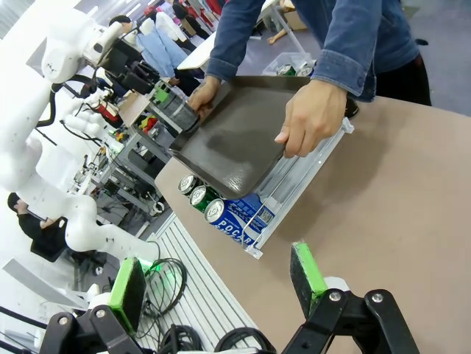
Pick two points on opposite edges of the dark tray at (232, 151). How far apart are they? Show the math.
Physical size ~ 29.2 cm
Edge pixels: (202, 179), (285, 77)
Size in pixels = sqrt((285 - 202)**2 + (179 - 77)**2) = 132 px
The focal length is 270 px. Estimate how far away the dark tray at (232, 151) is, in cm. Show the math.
Distance from the camera = focal length * physical size / size in pixels = 270 * 29.2 / 132 = 59.7 cm
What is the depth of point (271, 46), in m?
3.304
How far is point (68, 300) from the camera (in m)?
0.832
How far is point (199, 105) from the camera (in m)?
0.710
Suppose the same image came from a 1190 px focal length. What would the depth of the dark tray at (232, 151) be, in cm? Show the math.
Distance from the camera = focal length * physical size / size in pixels = 1190 * 29.2 / 132 = 263.2 cm
